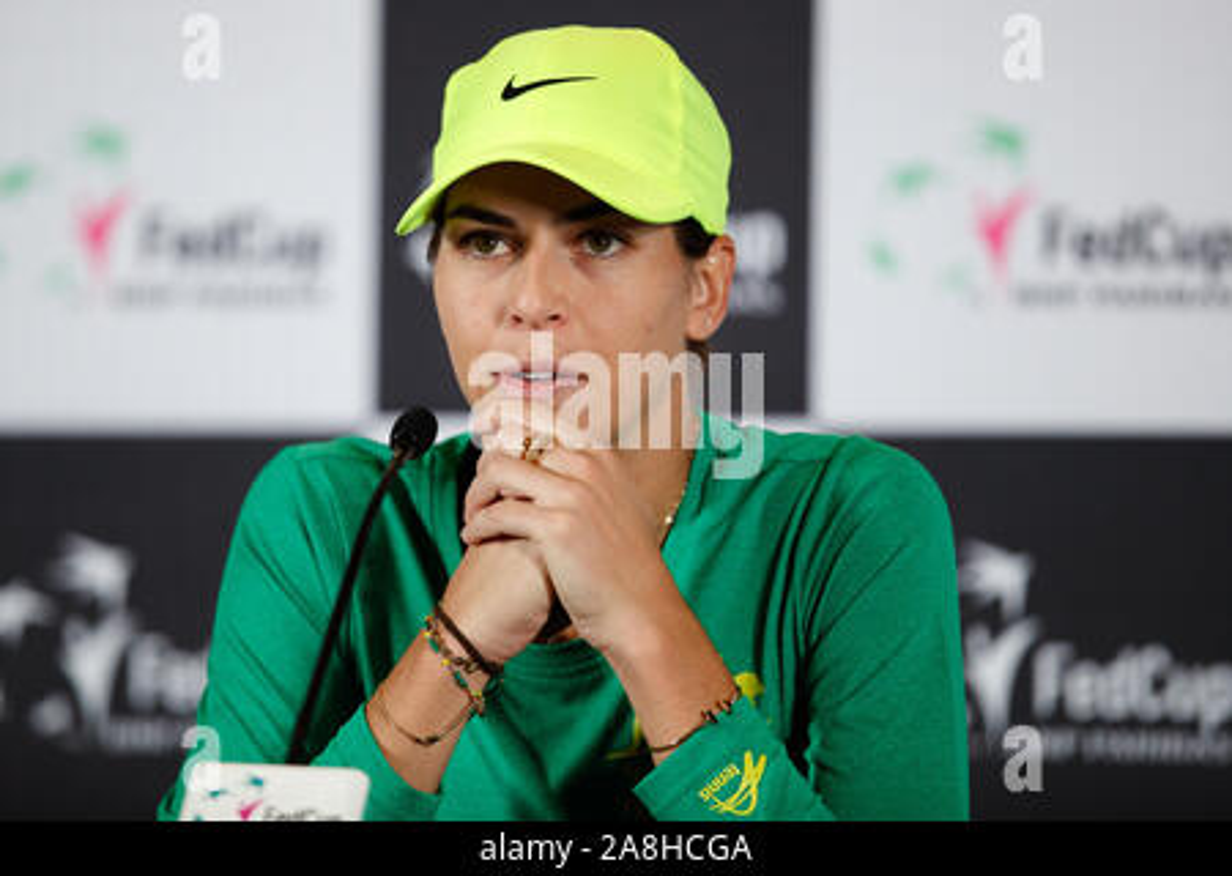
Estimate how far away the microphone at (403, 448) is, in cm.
488.3
